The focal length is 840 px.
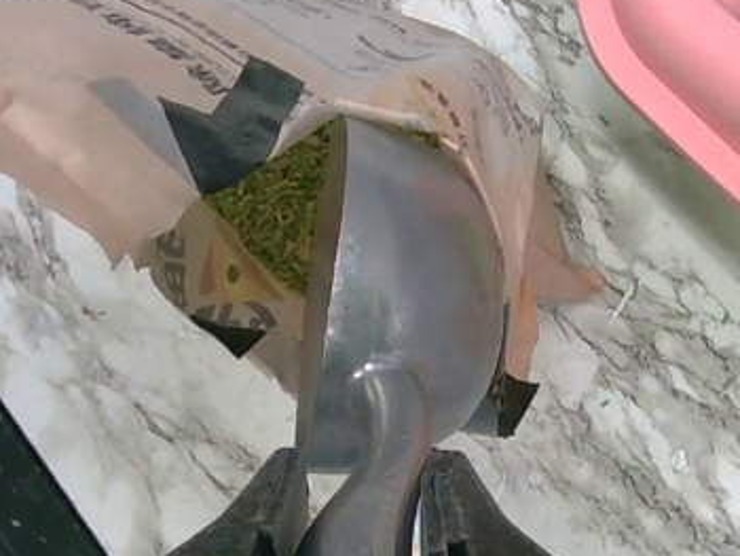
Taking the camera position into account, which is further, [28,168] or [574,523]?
[574,523]

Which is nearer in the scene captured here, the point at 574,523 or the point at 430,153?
the point at 430,153

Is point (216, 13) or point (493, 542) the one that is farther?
point (216, 13)

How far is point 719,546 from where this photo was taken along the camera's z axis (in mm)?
371

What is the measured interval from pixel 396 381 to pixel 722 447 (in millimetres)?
277

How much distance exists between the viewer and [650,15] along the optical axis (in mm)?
299

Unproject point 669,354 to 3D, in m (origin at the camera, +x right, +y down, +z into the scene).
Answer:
(0.140, 0.036, 0.382)

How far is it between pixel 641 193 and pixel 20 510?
373 mm

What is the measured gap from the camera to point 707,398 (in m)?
0.377

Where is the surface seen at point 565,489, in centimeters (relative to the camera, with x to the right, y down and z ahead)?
(9.4, 10.2, 39.0)

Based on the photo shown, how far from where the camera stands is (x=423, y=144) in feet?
0.631

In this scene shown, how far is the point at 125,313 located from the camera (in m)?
0.454

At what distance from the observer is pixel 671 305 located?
0.383 m

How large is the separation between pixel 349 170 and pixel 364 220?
0.013 meters

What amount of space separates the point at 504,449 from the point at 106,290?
0.750 ft

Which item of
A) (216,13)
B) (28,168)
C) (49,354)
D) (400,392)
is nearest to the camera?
(400,392)

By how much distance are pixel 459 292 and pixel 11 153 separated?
0.096 metres

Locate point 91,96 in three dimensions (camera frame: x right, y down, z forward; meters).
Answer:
(-0.059, -0.038, 0.183)

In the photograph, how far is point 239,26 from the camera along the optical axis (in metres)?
0.228

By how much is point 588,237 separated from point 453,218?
0.232 m

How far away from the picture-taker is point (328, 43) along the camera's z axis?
0.771 feet

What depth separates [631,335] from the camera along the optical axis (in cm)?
38.7

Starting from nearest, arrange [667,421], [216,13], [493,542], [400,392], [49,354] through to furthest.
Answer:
[493,542] < [400,392] < [216,13] < [667,421] < [49,354]
